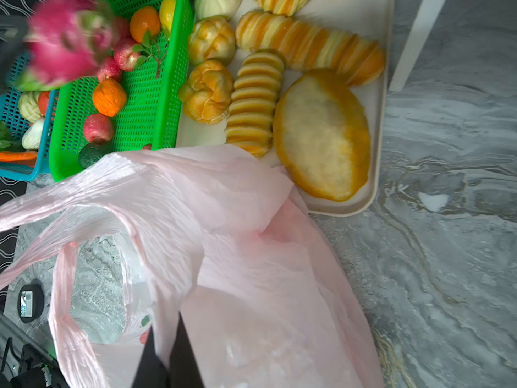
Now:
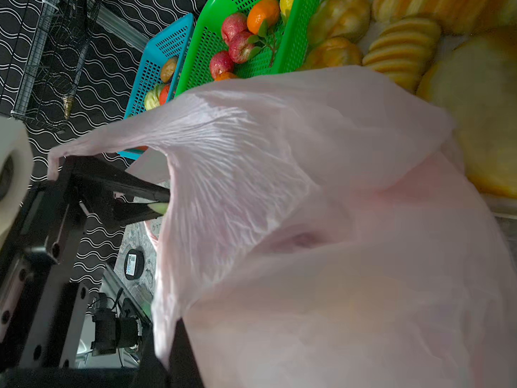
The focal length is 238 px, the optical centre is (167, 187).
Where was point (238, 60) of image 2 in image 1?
[124, 68]
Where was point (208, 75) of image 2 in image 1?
[94, 80]
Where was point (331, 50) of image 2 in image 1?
[209, 71]
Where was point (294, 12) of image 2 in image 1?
[174, 31]
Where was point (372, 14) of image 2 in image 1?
[236, 41]
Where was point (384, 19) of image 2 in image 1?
[246, 48]
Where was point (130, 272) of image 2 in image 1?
[27, 313]
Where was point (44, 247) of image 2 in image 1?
moved
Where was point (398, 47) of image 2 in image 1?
[258, 76]
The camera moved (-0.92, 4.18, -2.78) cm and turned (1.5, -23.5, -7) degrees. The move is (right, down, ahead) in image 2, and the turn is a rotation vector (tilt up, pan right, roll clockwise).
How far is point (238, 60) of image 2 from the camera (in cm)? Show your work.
Match in image 1: (124, 68)
Lens distortion: small, but non-square pixels can throw off triangulation
Depth by eye ≈ 49.9 cm
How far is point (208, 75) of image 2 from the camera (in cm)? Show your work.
Match in image 1: (94, 80)
Lens distortion: small, but non-square pixels can throw off triangulation
Depth by eye ≈ 56.1 cm
